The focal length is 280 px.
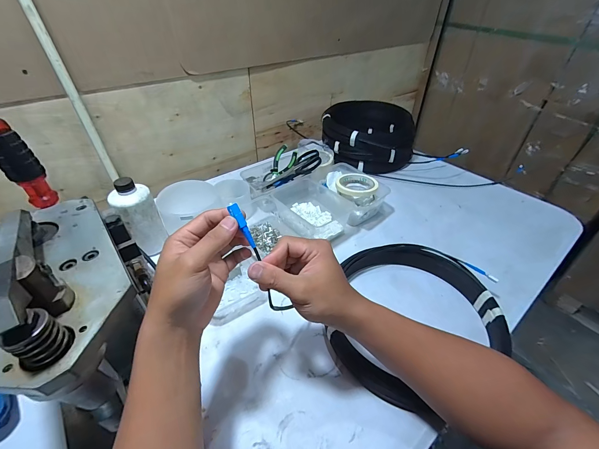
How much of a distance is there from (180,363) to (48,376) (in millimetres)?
93

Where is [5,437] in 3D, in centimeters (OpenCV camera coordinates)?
(-36.9, 26.8, 35.0)

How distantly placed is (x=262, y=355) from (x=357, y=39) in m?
1.110

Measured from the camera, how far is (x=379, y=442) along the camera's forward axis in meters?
0.340

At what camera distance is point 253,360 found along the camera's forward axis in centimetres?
42.5

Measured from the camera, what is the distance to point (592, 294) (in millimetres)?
1144

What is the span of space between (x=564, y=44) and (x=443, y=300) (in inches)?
42.11

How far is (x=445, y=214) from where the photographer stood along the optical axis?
0.680 meters

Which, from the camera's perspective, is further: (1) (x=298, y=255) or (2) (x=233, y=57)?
(2) (x=233, y=57)

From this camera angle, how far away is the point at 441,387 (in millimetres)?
291

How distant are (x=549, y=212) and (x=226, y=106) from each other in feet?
2.995

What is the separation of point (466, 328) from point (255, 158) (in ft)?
2.726

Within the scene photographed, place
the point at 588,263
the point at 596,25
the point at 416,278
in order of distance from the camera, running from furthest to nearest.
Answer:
1. the point at 588,263
2. the point at 596,25
3. the point at 416,278

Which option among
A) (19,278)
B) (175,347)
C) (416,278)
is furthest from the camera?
(416,278)

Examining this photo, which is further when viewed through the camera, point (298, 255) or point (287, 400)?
point (287, 400)

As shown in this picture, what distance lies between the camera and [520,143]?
1.172 meters

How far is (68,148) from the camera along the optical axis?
26.34 inches

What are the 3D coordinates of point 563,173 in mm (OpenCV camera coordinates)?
(1046, -202, 1101)

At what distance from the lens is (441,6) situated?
3.896ft

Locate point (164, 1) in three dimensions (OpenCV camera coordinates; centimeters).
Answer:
(-30.4, -50.3, 62.7)

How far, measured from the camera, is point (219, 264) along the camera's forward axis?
1.060 ft

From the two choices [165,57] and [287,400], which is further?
[165,57]

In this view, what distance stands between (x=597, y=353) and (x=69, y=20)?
1.974 m
